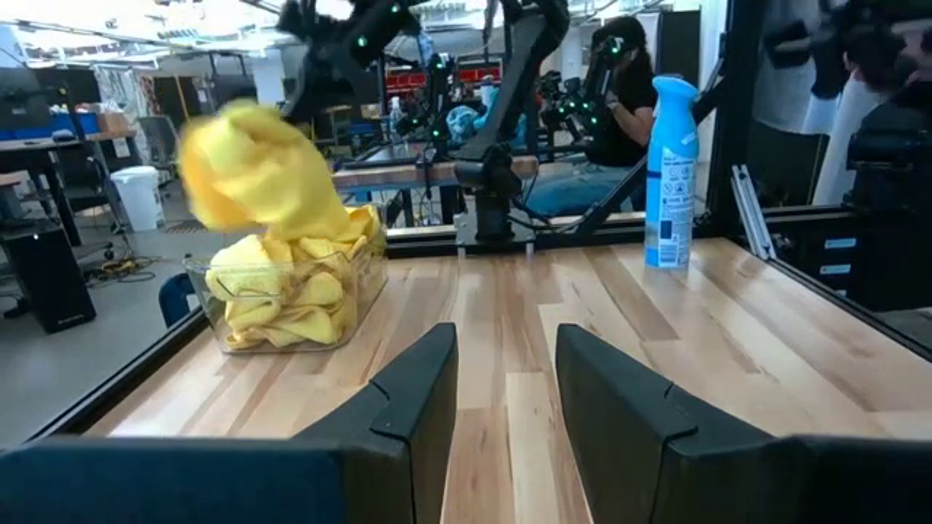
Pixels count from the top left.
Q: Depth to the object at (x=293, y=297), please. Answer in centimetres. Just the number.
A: 49.2
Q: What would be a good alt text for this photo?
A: A robot workspace with a wooden table, where a yellow cloth is lifted above a clear bin of yellow cloths.
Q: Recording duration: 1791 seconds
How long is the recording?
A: 1791 seconds
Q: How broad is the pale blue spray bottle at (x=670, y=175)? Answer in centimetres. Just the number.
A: 5.6
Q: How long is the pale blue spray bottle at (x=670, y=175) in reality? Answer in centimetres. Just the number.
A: 24.0
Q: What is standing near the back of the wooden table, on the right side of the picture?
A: It is a blue can or bottle with a printed label.
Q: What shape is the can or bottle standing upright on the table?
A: It is a tall cylinder with a narrower top.
